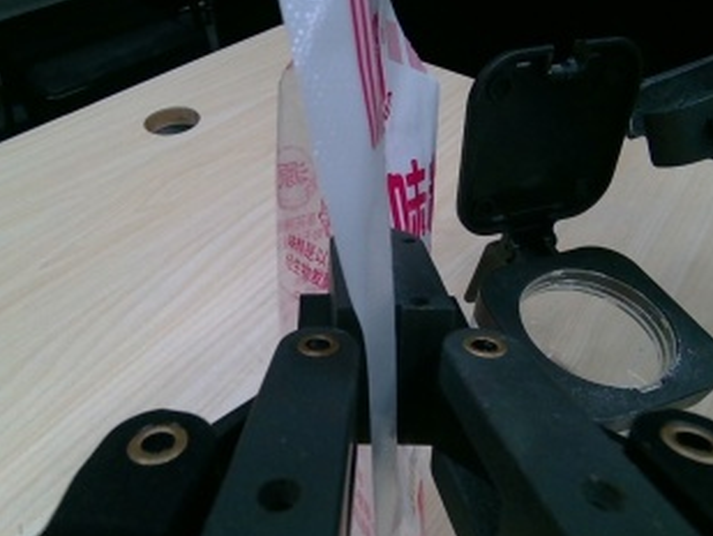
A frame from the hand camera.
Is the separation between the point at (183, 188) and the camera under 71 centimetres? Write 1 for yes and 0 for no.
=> 1
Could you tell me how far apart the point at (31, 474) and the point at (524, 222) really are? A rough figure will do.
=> 25 centimetres
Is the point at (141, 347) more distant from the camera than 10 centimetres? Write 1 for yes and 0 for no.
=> 1
